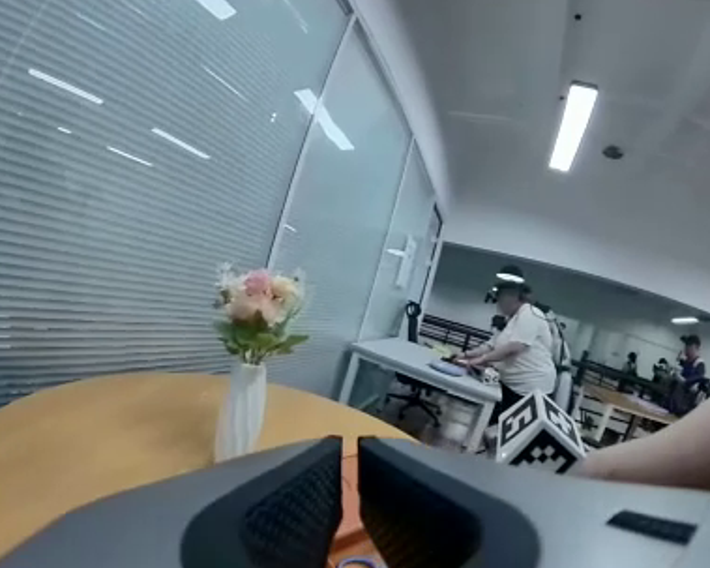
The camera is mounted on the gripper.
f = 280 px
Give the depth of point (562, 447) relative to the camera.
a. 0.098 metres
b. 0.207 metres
b
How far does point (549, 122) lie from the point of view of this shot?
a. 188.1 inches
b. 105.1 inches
b
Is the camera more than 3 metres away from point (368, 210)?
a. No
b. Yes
a
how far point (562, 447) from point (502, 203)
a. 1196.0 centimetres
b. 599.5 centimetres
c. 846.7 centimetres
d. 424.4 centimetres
d
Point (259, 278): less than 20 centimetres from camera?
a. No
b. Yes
a
